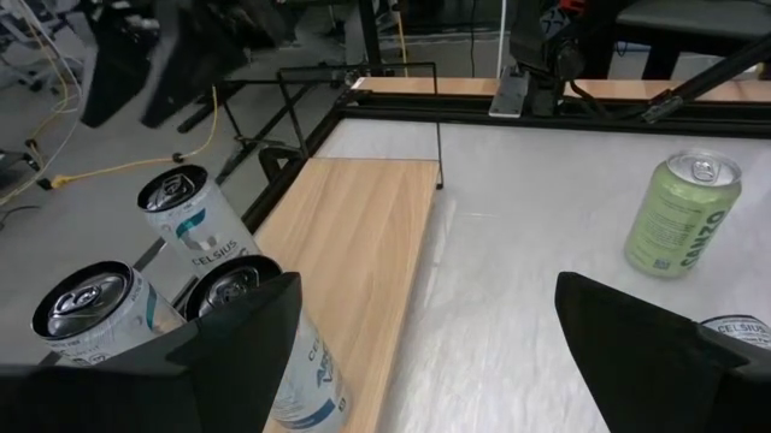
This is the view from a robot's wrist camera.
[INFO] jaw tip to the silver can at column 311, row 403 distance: 18.6 centimetres.
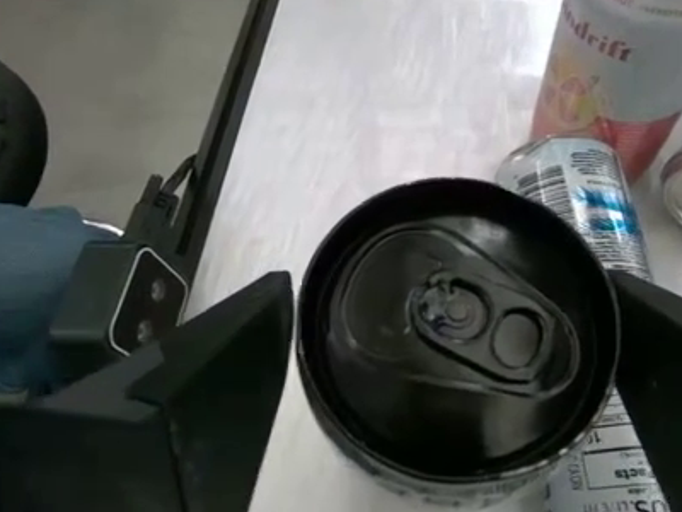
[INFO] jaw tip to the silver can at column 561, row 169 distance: 13.7 centimetres.
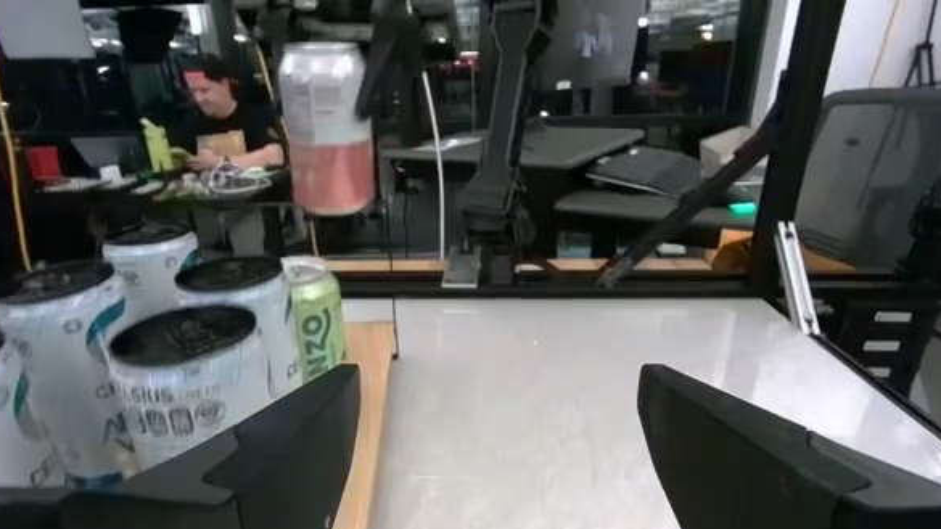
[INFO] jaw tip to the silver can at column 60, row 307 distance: 24.6 centimetres.
